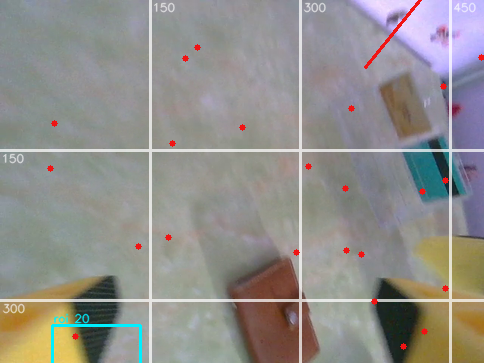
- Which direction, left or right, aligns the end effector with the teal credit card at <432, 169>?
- right
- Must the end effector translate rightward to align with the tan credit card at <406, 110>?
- yes
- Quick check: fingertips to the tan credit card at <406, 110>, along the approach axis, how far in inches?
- 13.7 inches
